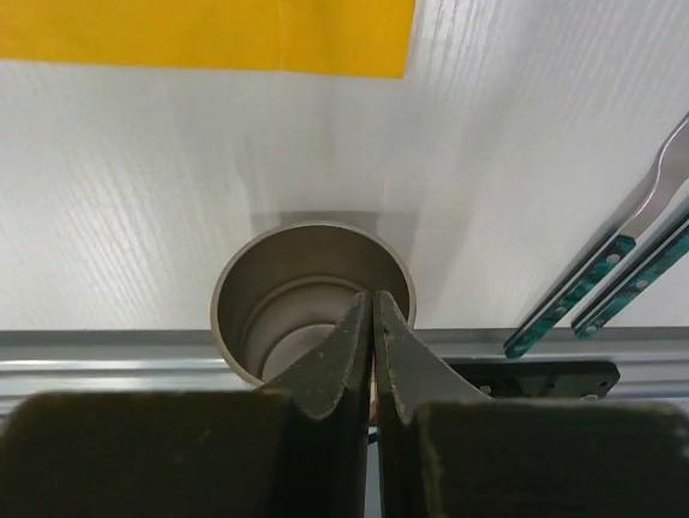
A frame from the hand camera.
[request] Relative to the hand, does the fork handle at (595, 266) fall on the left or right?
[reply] right
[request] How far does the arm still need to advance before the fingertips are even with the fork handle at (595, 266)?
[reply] about 57 millimeters
